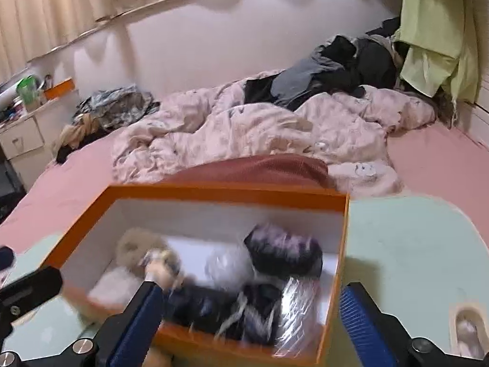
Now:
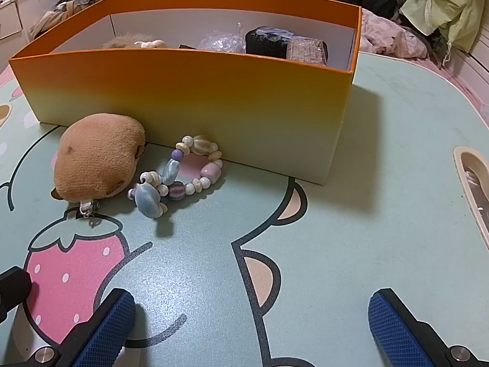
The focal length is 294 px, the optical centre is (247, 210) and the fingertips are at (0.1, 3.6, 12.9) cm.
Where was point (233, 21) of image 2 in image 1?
[232, 216]
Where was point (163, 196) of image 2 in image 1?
out of view
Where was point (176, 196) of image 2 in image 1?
out of view
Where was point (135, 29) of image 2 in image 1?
[145, 220]
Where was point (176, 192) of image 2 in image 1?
out of view
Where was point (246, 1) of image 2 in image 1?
[242, 196]
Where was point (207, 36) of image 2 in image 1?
[211, 244]
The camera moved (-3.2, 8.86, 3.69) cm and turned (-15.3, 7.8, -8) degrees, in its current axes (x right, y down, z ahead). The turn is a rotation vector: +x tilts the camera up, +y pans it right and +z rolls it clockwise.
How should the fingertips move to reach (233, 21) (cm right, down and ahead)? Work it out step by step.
Match in image 1: (232, 216)
Lens distortion: too large to triangulate
Estimated depth ≈ 20.3 cm
Right of the camera ≈ -1.1 cm
Down from the camera ≈ -15.5 cm
From the fingertips = (right, down, depth) − fingertips = (-1.1, -15.5, 20.3) − (0.1, 3.6, 12.9) = (-1.2, -19.1, 7.4) cm
Between the fingers? no
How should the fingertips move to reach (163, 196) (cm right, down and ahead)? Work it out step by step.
Match in image 1: out of view, so can't triangulate
Estimated depth ≈ 13.8 cm
Right of the camera ≈ -4.1 cm
Down from the camera ≈ -0.7 cm
From the fingertips = (right, down, depth) − fingertips = (-4.1, -0.7, 13.8) − (0.1, 3.6, 12.9) = (-4.2, -4.3, 0.9) cm
Between the fingers? no
